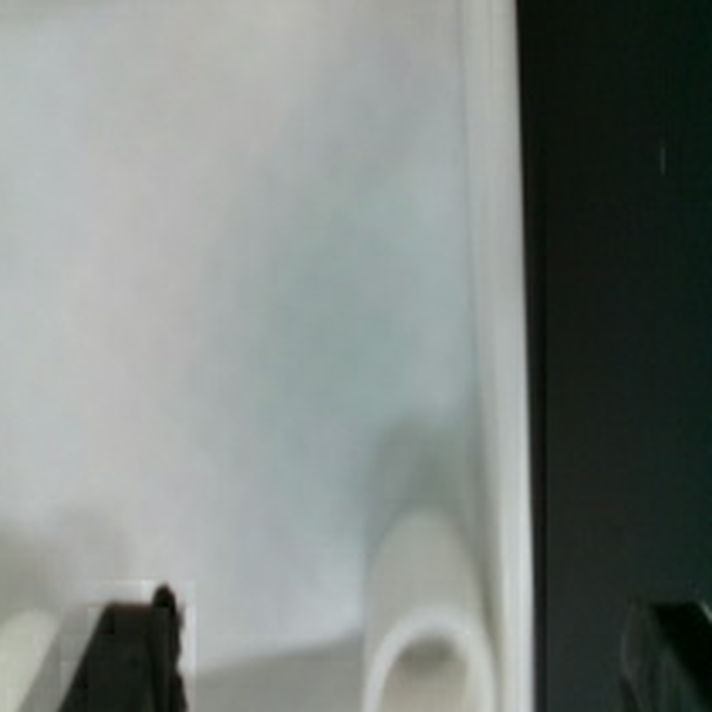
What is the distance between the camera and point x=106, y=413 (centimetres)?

around 14.9 centimetres

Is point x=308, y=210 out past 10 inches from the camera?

no

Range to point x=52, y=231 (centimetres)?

around 14.0 centimetres

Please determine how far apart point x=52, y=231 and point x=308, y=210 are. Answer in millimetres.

around 67 millimetres

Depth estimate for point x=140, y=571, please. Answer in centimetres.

around 15.8 centimetres

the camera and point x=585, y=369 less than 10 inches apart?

yes

